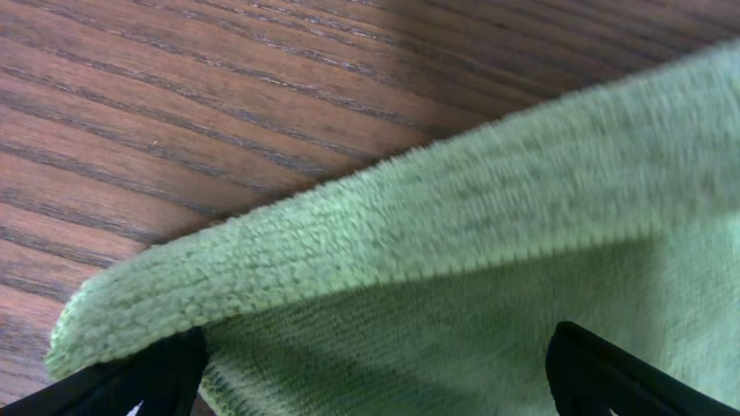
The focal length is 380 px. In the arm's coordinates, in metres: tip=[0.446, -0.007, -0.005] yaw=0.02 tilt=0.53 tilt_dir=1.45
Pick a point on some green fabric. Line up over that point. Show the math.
Green fabric: pixel (382, 294)
Where the gripper would land: (367, 335)
Gap right in the image ≈ 0.003 m
Gap up in the image ≈ 0.011 m
Image right, in the arm's axes = (cos(yaw), sin(yaw)) = (cos(0.02), sin(0.02)) = (1.000, 0.020)
Image up, in the arm's axes = (-sin(yaw), cos(yaw)) = (-0.020, 1.000)
Move = gap right × image right + gap up × image up = 0.003 × (1.000, 0.020) + 0.011 × (-0.020, 1.000) = (0.003, 0.011) m
Goal = tip + move = (0.446, -0.007) + (0.003, 0.011) = (0.449, 0.004) m
Length of the move = √(0.003² + 0.011²) = 0.011 m
Lined up already (within 0.02 m)? 0.011 < 0.02, so yes
